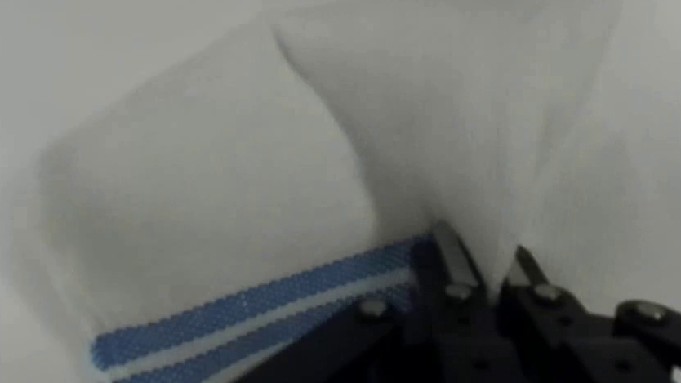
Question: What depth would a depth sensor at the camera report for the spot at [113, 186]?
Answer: About 6.1 inches

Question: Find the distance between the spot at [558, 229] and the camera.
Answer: About 7.0 inches

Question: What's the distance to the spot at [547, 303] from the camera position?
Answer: About 4.9 inches

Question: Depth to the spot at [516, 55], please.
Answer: About 5.9 inches

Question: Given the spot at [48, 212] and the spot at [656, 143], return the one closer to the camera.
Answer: The spot at [48, 212]

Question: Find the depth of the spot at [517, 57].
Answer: About 5.8 inches

